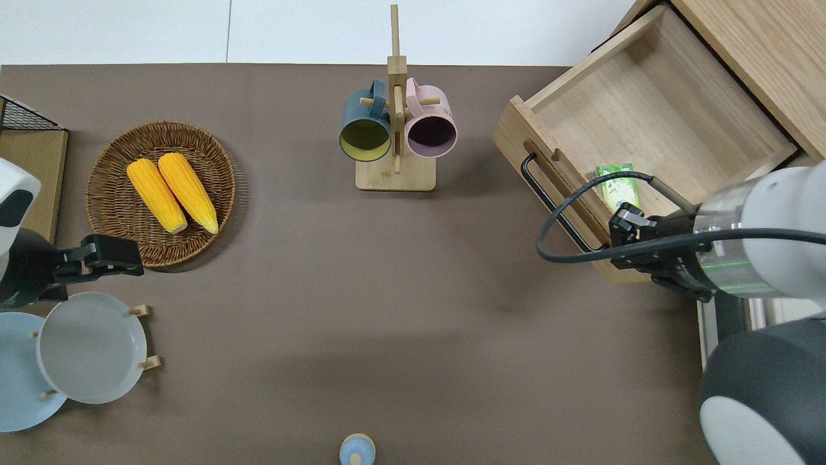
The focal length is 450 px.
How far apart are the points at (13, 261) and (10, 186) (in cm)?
6.6
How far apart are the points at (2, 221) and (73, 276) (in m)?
0.115
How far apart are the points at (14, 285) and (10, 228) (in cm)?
5.5
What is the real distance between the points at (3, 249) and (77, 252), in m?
0.082
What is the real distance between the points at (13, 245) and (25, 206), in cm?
4.1
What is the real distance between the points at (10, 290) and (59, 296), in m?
0.154
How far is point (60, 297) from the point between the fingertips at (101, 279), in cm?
4.4
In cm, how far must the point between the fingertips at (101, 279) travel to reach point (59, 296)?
4.4
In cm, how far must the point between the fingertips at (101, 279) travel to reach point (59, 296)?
4.4
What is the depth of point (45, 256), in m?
0.397
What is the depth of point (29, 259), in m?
0.380
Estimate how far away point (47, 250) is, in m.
0.401
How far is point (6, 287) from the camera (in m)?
0.364
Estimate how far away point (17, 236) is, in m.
0.377
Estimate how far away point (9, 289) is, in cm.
36.7
